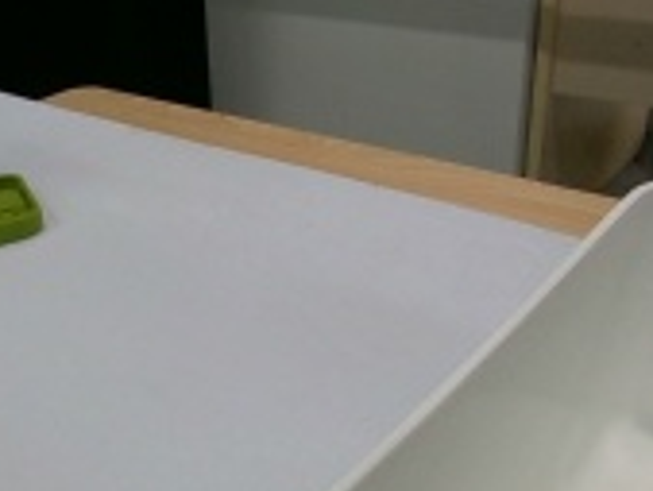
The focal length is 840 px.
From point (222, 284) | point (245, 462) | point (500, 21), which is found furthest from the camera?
point (500, 21)

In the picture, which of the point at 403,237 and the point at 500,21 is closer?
the point at 403,237

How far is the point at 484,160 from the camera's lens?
5.424 feet

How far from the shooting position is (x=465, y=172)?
1.893 ft

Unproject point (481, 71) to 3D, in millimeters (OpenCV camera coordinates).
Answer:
(270, -308, 1584)

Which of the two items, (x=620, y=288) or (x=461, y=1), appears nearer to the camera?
(x=620, y=288)

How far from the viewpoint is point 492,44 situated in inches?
61.16

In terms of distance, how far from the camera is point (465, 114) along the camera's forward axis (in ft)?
5.36

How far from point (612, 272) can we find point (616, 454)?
0.248 ft

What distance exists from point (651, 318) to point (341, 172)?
1.056ft

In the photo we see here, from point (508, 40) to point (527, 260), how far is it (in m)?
1.19

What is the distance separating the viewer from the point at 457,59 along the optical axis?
5.248ft

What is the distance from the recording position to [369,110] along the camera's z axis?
1.75m

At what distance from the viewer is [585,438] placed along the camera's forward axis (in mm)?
283

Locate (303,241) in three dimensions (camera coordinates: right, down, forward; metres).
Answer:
(-0.014, -0.001, 0.453)

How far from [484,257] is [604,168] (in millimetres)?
1575

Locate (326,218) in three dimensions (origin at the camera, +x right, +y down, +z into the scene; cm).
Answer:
(-0.1, -1.4, 47.8)

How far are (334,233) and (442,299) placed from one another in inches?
3.46

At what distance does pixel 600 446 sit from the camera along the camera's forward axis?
29.1 centimetres

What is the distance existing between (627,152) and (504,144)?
52.8 cm

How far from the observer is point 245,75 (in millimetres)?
1886

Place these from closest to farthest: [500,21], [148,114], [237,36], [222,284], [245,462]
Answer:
[245,462] → [222,284] → [148,114] → [500,21] → [237,36]

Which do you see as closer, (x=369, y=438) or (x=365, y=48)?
(x=369, y=438)
